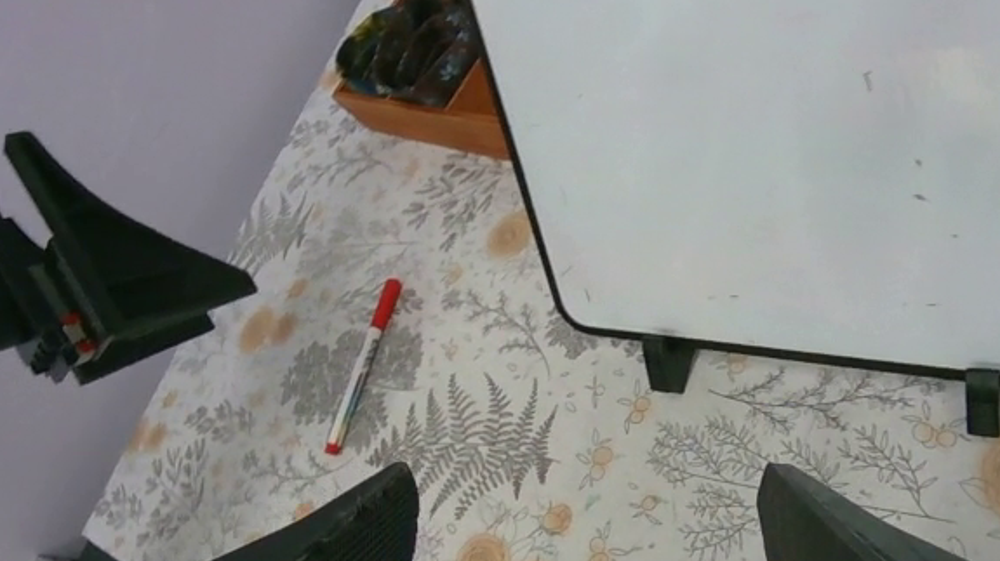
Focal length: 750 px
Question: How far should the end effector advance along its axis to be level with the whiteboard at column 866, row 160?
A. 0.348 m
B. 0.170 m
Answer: B

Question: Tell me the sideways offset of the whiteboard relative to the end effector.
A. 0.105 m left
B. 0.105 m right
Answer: B

